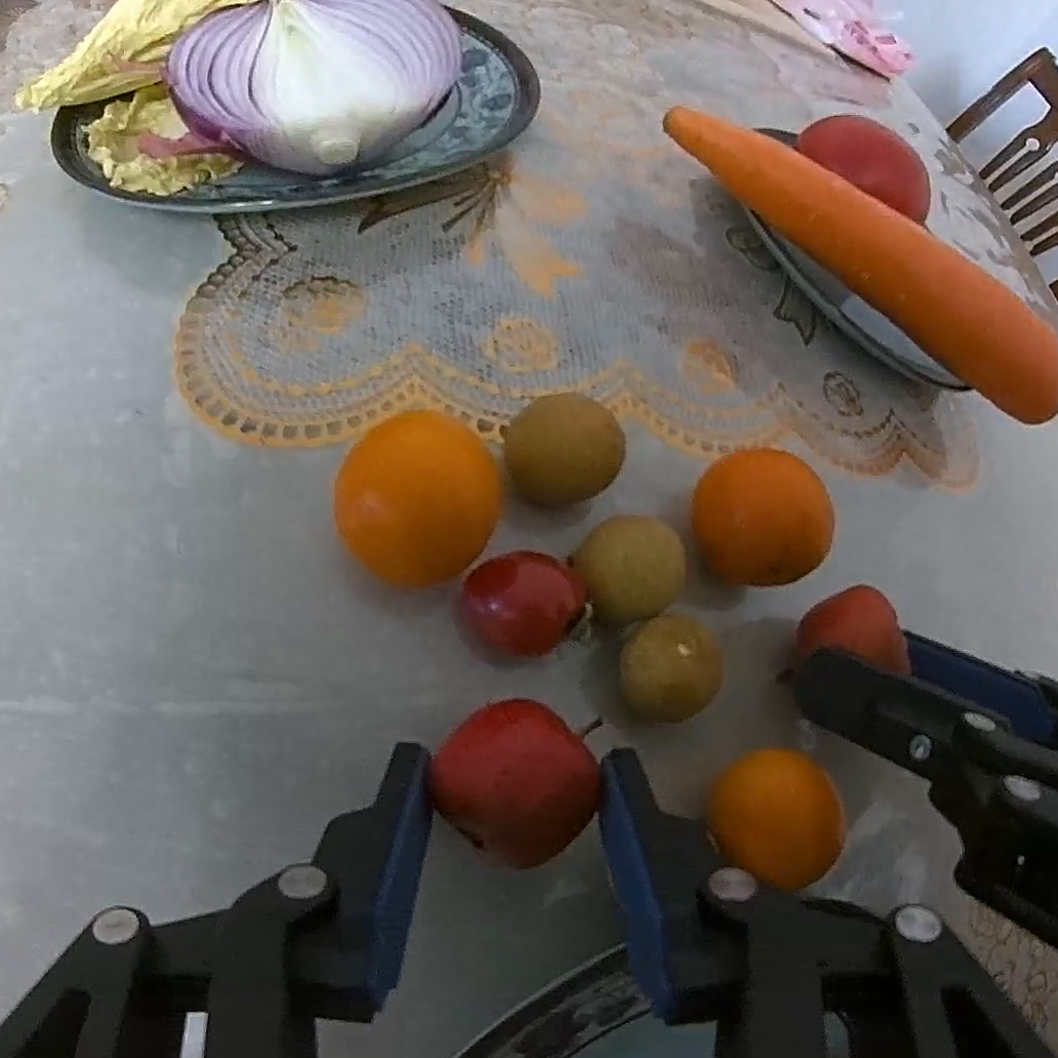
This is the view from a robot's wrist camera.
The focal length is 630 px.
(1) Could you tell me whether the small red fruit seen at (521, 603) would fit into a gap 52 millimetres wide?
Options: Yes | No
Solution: Yes
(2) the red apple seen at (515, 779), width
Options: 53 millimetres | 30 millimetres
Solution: 30 millimetres
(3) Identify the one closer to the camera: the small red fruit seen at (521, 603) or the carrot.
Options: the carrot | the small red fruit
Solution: the small red fruit
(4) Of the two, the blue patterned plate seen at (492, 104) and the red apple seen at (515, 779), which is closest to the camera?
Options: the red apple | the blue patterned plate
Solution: the red apple
